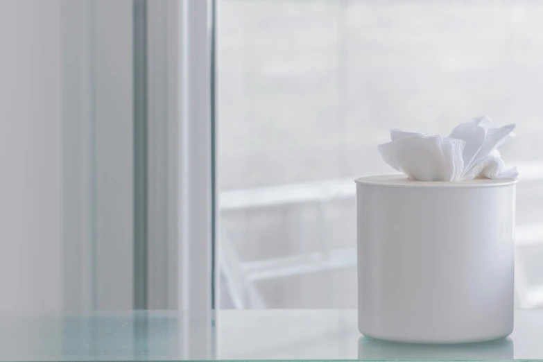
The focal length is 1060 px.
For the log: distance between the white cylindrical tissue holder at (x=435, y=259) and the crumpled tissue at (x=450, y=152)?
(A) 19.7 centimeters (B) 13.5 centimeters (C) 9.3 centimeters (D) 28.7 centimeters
(C)
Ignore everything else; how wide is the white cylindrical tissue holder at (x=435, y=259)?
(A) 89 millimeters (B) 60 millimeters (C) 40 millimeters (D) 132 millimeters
(D)
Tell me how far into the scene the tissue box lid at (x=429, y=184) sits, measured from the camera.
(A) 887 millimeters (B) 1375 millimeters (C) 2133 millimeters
(A)
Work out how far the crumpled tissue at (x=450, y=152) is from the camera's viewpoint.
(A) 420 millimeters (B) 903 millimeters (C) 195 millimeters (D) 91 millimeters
(B)
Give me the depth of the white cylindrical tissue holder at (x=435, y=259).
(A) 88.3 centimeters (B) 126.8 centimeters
(A)
